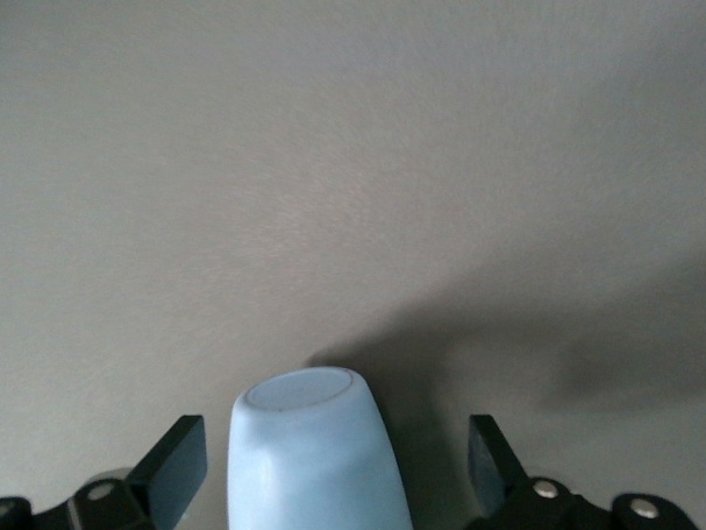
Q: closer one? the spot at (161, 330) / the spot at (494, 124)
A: spot at (494, 124)
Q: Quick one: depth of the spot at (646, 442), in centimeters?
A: 15.5
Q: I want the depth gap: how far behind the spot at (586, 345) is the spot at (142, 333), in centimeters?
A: 7.4
